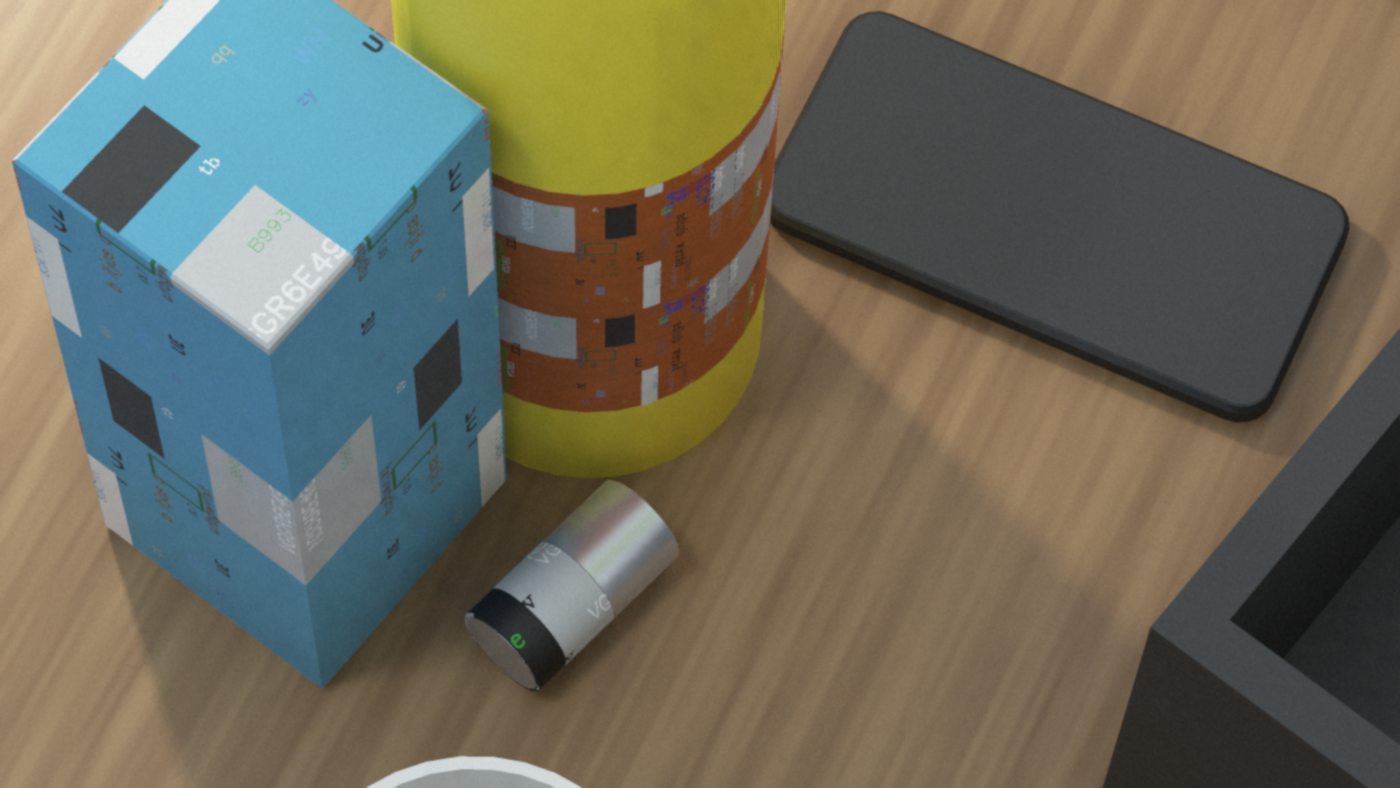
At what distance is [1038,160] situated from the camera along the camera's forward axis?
1.157 m

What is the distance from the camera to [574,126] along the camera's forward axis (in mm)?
956

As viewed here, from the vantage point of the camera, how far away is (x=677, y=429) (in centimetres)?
111.3

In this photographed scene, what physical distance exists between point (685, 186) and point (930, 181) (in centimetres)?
17.2

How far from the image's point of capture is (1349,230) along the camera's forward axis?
1.159 meters

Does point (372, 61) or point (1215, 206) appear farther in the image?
point (1215, 206)

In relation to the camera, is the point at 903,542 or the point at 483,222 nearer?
the point at 483,222

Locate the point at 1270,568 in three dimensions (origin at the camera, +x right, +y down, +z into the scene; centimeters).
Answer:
(12.7, 3.9, 98.8)

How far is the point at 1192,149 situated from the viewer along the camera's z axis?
3.802 ft

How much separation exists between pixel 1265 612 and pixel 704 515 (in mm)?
163

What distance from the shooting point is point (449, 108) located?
94.6 centimetres

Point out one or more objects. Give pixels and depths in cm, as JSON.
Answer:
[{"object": "battery", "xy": [572, 585], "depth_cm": 108.5}]

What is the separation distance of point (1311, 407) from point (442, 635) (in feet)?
0.753

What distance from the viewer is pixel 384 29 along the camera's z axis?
3.867 ft

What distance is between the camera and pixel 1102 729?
109.9cm

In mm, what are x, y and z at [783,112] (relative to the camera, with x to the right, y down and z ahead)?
(22, -74, 1171)

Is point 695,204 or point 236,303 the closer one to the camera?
point 236,303

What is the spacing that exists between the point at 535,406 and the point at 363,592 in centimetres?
6.2
